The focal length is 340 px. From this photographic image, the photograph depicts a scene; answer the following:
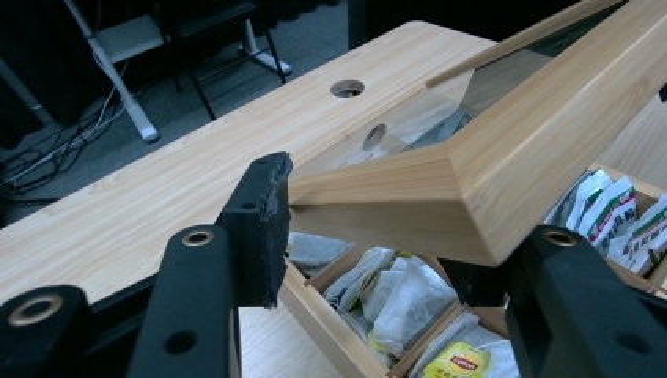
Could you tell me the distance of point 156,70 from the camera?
6.486 ft

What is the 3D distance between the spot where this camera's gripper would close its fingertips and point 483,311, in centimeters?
13.6

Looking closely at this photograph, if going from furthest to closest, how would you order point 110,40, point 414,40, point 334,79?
1. point 110,40
2. point 414,40
3. point 334,79

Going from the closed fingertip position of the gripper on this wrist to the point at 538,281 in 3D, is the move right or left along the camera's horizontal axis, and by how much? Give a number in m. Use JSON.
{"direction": "right", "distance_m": 0.031}

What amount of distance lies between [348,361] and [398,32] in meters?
0.581

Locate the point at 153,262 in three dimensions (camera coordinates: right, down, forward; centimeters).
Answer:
(-17.1, 6.9, 32.2)

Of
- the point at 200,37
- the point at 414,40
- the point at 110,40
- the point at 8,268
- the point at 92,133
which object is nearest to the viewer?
the point at 8,268

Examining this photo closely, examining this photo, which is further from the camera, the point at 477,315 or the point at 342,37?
the point at 342,37

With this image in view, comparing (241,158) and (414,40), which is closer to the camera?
(241,158)

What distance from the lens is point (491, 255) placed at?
6.7cm

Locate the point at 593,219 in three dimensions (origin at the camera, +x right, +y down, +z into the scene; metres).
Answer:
(0.169, 0.020, 0.220)

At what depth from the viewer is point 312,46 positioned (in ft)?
7.218

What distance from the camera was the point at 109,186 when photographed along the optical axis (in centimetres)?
40.4

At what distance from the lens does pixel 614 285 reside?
6.0 cm

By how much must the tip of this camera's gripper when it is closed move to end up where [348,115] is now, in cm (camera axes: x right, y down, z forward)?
(1.0, -9.9, 34.2)

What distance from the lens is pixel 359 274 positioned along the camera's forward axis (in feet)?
0.708

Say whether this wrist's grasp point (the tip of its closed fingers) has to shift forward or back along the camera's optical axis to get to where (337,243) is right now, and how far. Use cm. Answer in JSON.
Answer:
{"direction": "forward", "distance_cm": 12.8}

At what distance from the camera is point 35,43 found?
158.9cm

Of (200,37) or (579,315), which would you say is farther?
(200,37)

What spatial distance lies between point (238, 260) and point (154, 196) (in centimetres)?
35.3

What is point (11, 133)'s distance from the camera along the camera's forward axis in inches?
66.73

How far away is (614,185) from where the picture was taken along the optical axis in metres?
0.232

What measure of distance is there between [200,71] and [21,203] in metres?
1.130

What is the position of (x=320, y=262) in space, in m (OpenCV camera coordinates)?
(-0.009, 0.049, 0.230)

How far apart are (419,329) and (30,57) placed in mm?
2129

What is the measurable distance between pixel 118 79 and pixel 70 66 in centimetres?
32.6

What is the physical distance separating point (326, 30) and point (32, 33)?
5.232ft
